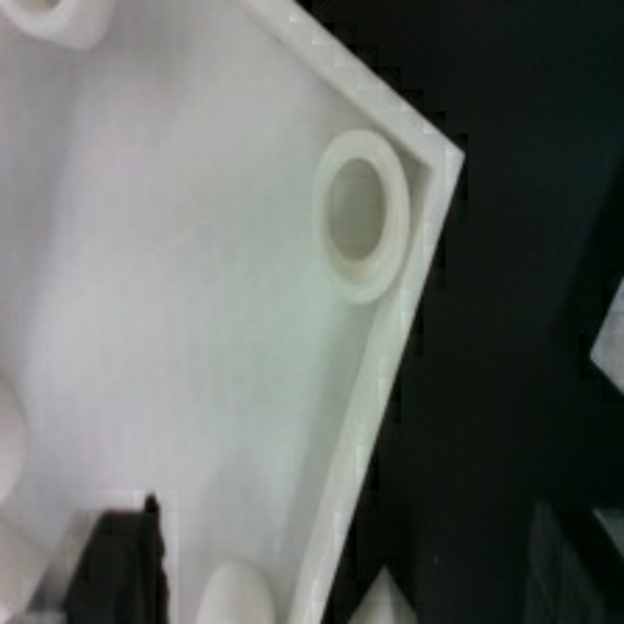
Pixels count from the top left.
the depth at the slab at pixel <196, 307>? 0.180 metres
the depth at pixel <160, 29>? 0.166 metres
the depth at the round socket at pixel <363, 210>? 0.176 metres
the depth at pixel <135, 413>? 0.186 metres
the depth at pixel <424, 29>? 0.168 metres
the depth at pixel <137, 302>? 0.180 metres
